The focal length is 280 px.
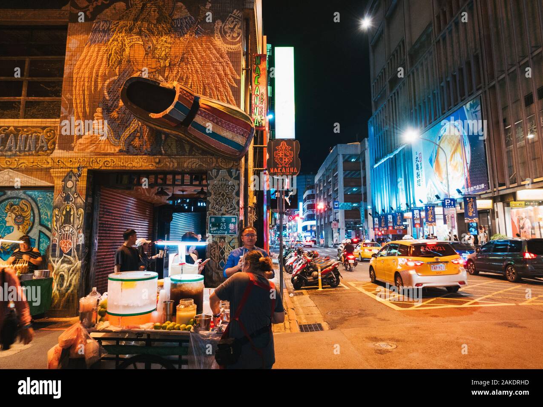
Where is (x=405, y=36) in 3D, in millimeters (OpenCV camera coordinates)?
(21527, -26815, 44193)

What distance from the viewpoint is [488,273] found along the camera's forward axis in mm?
14132

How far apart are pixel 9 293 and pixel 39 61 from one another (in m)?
9.43

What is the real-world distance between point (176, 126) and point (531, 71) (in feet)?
87.6

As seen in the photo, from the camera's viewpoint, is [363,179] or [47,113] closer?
[47,113]

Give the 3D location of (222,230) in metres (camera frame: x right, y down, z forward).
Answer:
(-1.37, 0.76, 7.76)

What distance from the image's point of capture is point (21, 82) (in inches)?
351

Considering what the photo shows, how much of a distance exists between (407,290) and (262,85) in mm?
10117

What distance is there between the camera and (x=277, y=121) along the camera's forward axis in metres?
18.9

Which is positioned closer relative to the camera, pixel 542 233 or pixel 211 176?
pixel 211 176

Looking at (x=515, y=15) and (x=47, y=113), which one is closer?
(x=47, y=113)

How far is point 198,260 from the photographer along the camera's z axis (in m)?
5.87

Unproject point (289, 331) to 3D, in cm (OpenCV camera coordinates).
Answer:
(41, 295, 634)

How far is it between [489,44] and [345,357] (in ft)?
106

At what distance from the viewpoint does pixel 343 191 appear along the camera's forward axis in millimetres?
67378

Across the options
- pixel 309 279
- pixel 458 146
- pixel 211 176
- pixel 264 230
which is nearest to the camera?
pixel 211 176

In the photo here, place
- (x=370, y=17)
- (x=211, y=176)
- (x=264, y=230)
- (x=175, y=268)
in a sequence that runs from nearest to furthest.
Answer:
(x=175, y=268) < (x=211, y=176) < (x=264, y=230) < (x=370, y=17)

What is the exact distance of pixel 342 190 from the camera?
67130 mm

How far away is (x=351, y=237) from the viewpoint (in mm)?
67051

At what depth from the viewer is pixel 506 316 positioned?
255 inches

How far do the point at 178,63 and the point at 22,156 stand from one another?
5.26 metres

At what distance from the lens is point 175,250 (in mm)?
12625
